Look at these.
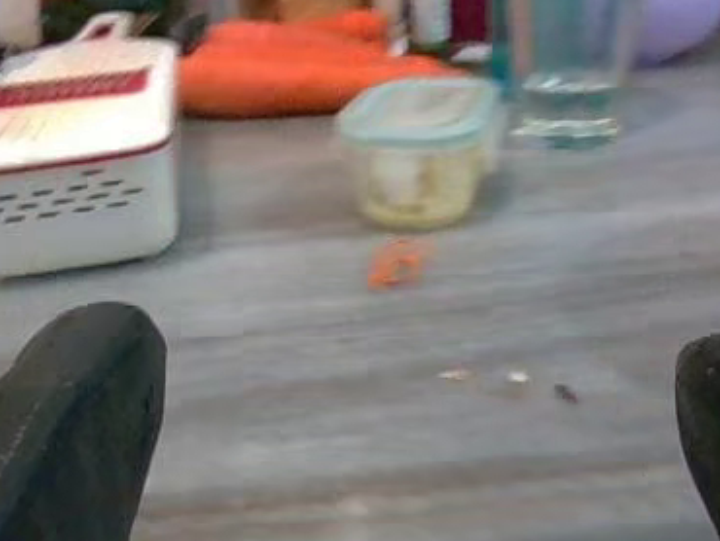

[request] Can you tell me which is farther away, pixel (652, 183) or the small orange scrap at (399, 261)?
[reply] Pixel (652, 183)
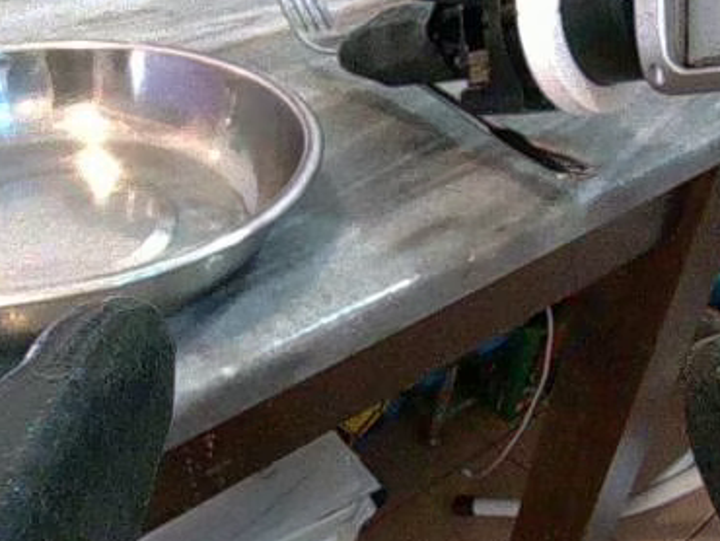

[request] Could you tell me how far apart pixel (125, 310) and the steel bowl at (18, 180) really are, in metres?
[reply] 0.191 meters
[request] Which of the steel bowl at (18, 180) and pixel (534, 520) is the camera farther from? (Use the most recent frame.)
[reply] Pixel (534, 520)
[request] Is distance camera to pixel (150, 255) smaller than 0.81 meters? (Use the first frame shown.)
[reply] Yep
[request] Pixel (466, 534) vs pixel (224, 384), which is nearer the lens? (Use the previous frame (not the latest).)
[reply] Pixel (466, 534)
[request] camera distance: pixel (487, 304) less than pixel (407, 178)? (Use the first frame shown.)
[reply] Yep
